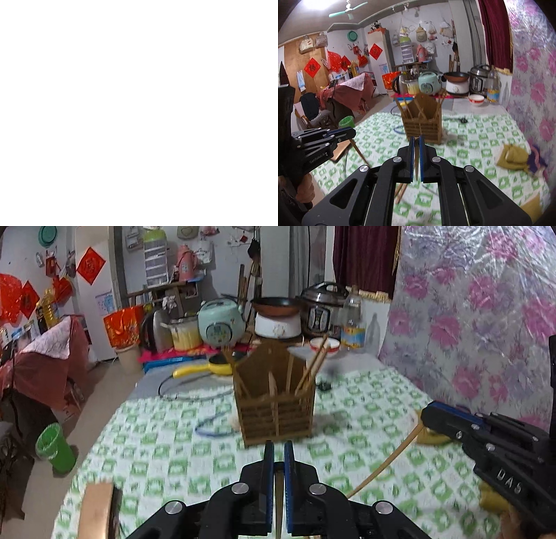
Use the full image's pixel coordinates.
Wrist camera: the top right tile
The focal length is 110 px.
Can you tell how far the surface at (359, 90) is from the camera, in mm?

It's roughly 1698 mm from the lens.

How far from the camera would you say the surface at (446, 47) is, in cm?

202.8 cm from the camera.

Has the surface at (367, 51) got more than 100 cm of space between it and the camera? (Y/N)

Y

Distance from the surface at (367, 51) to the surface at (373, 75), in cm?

Just about 77.0 cm.

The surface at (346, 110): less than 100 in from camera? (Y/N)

Y

